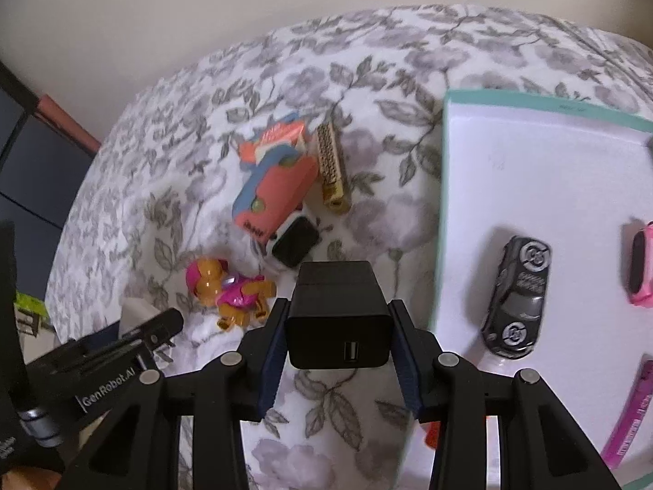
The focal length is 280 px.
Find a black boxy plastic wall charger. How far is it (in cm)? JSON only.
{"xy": [336, 316], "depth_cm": 9.6}
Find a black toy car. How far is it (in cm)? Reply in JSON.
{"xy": [518, 298], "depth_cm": 11.8}
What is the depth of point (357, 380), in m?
0.164
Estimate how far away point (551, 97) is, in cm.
15.4
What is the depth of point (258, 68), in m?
0.361
